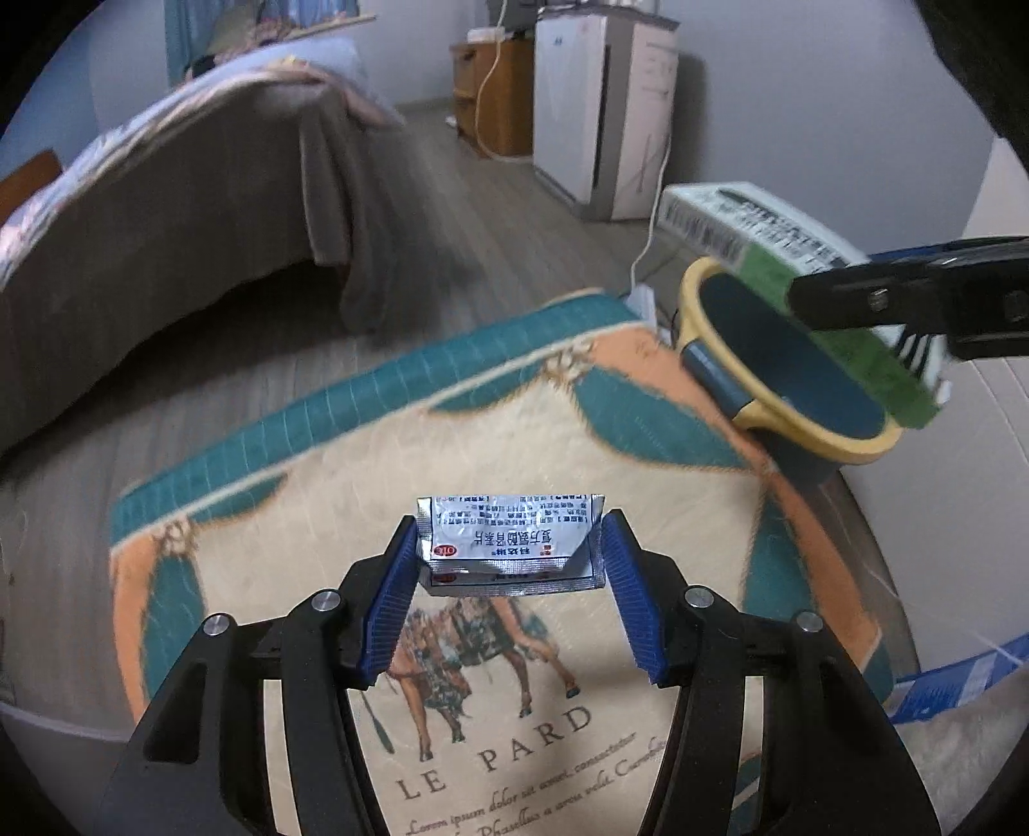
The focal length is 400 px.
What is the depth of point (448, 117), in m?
1.859
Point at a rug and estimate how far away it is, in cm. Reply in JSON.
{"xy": [642, 463], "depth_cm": 24.5}
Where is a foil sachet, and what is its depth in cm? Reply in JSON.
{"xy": [511, 537], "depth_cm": 11.2}
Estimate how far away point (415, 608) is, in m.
0.201
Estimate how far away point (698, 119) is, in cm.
68.9
